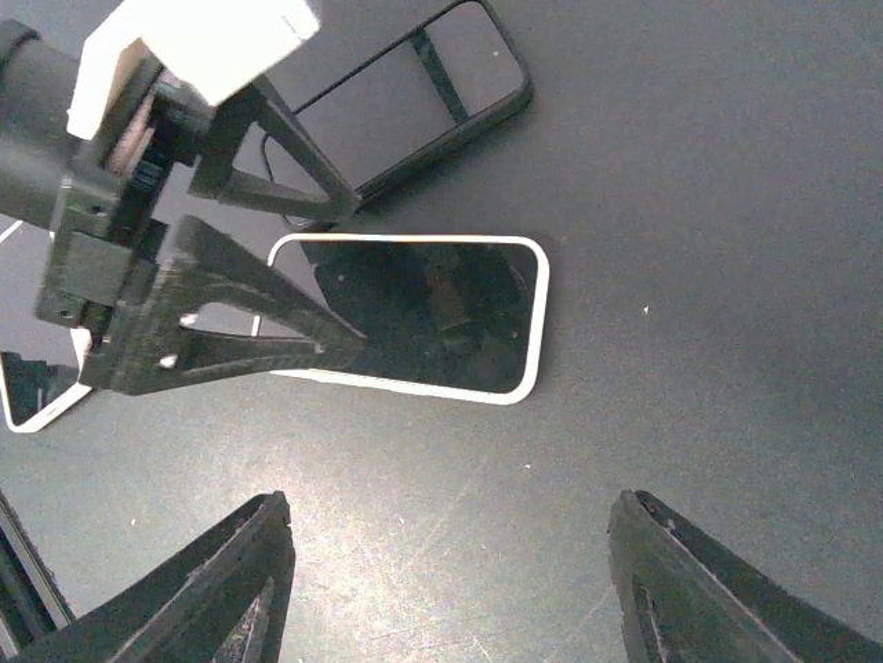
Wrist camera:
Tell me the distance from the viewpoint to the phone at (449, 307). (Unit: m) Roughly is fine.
I'd estimate 0.26 m.

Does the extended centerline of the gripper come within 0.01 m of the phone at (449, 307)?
No

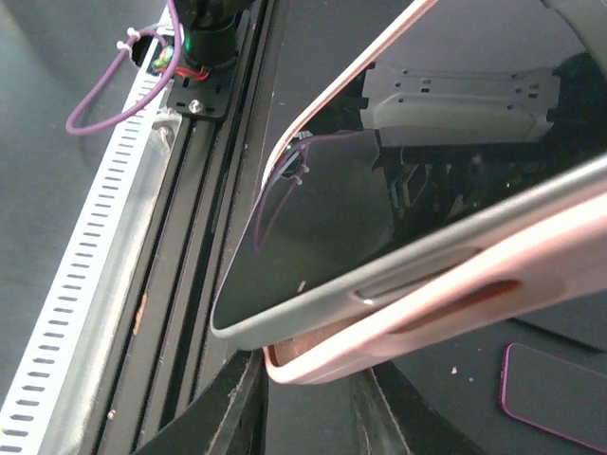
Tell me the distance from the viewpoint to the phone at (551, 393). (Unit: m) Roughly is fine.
I'd estimate 0.36 m.

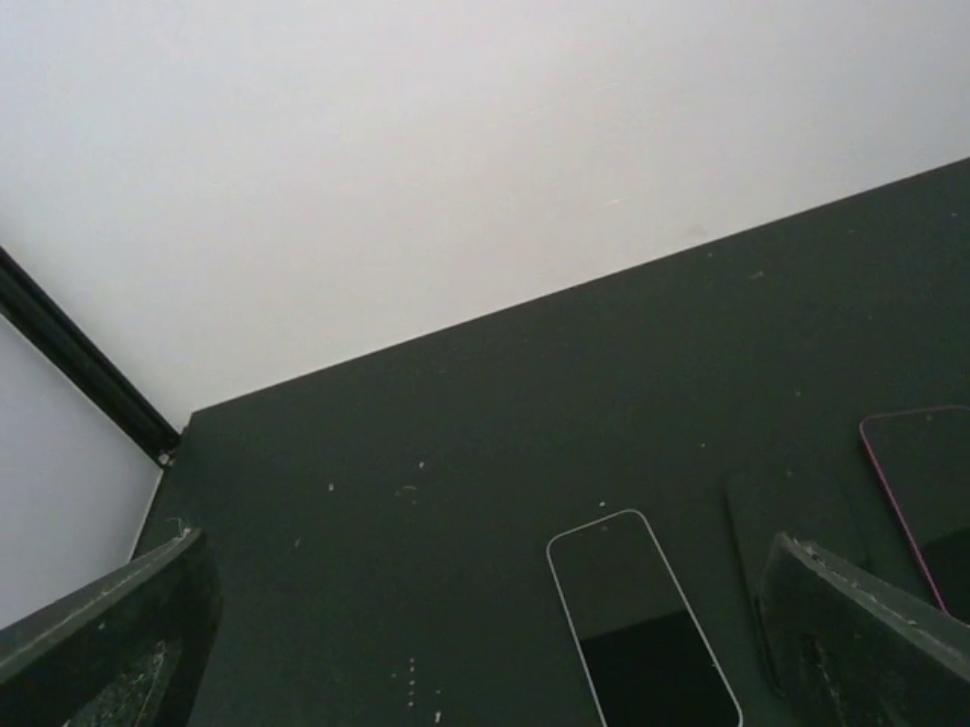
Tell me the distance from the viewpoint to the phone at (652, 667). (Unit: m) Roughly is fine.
I'd estimate 0.34 m.

